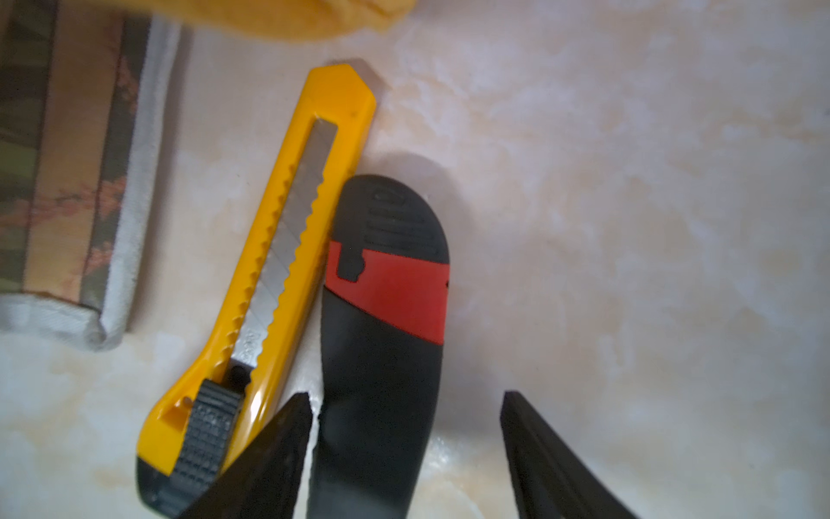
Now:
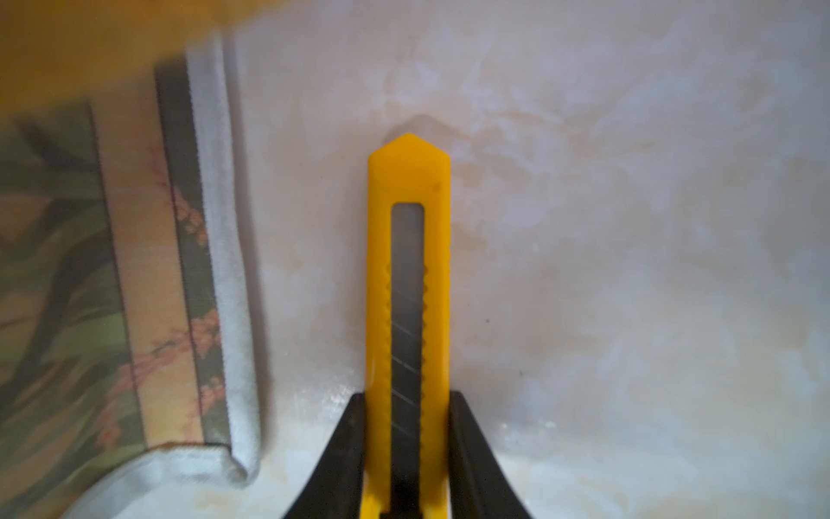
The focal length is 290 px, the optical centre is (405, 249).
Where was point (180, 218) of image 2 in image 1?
[120, 84]
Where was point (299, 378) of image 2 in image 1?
[190, 263]
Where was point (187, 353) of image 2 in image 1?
[89, 211]
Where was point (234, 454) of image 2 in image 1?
[101, 319]
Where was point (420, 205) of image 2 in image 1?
[336, 125]
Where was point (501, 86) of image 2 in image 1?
[426, 55]
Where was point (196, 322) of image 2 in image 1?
[106, 184]
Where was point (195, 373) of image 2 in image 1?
[90, 232]
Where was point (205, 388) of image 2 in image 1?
[96, 250]
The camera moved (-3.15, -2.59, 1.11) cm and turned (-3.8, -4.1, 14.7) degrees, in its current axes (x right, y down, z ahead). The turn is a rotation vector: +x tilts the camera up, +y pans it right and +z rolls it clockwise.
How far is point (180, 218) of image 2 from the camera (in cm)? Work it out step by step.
In image 1: (120, 84)
Lens distortion: small, but non-square pixels can throw off triangulation
Estimated depth: about 9.7 cm
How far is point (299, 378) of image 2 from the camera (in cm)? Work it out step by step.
In image 1: (190, 263)
Lens distortion: small, but non-square pixels can throw off triangulation
Estimated depth: about 10.2 cm
